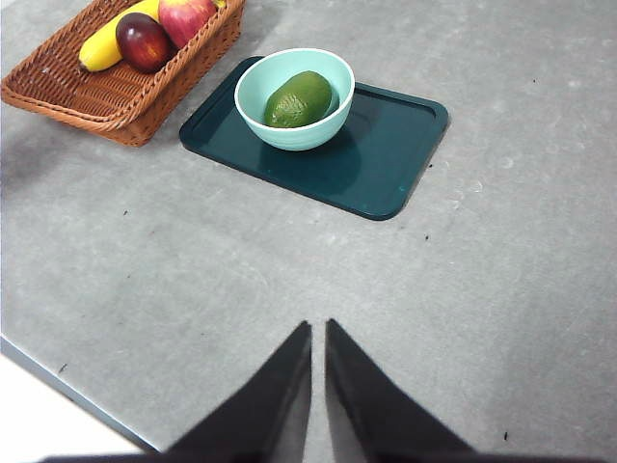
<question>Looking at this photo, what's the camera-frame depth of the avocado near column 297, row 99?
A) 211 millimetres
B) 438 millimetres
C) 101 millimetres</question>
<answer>B) 438 millimetres</answer>
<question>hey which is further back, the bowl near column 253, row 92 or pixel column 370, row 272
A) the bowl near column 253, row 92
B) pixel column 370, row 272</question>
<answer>A) the bowl near column 253, row 92</answer>
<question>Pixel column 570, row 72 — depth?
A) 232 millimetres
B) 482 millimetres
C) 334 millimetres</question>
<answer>B) 482 millimetres</answer>
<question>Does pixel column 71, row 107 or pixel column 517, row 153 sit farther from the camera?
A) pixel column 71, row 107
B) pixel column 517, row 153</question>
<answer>A) pixel column 71, row 107</answer>
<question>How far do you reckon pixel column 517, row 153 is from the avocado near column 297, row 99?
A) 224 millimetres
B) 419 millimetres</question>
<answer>A) 224 millimetres</answer>
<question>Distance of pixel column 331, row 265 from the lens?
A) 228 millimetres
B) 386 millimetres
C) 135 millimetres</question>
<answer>B) 386 millimetres</answer>
